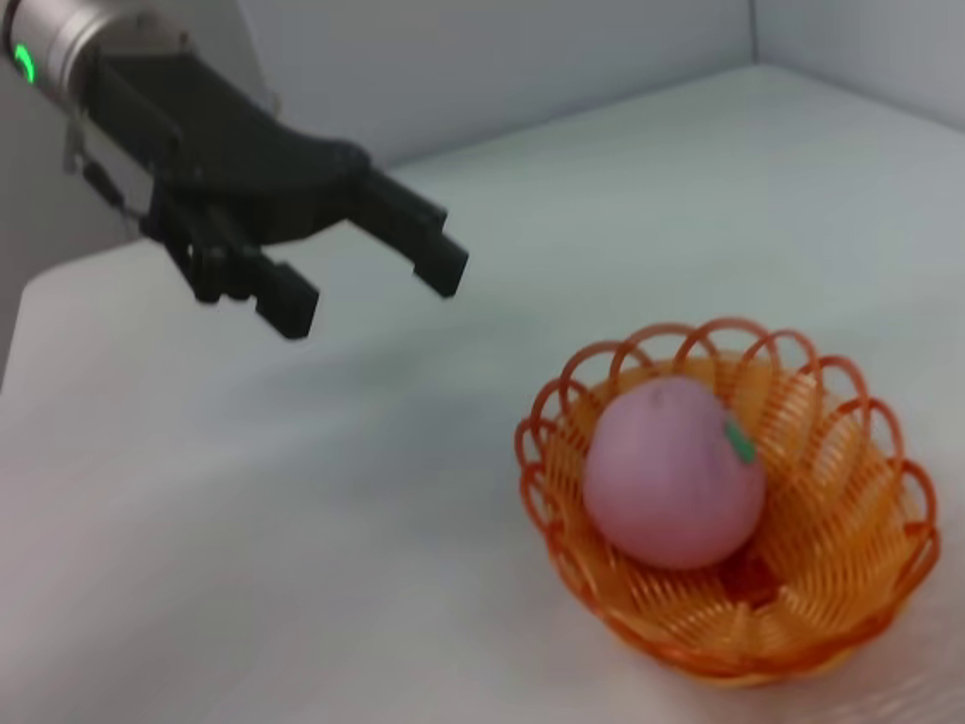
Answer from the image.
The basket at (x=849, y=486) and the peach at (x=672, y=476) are 6.7 centimeters apart.
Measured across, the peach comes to 6.0 centimeters.
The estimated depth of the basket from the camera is 35.7 centimeters.
